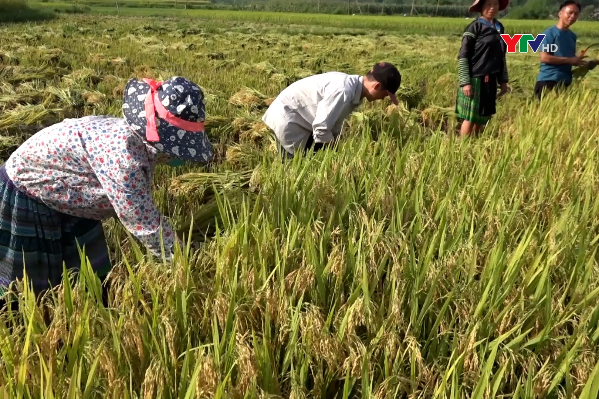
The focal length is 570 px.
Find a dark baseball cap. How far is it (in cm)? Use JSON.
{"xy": [388, 78], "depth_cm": 272.0}
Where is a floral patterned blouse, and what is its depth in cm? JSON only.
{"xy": [94, 175], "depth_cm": 175.9}
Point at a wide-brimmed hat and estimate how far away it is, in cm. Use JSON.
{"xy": [168, 116], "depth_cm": 161.0}
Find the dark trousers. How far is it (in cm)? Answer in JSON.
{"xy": [305, 149], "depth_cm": 325.5}
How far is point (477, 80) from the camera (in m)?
3.535
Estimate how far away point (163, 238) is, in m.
1.653
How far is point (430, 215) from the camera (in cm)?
186.4
